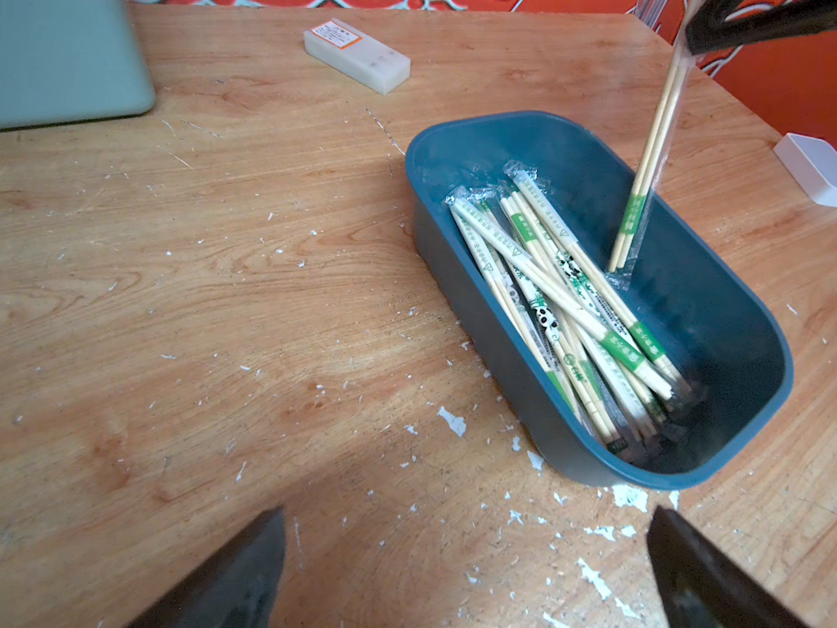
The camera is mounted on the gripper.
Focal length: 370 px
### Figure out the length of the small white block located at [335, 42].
10.3 centimeters

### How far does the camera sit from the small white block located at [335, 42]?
36.8 centimeters

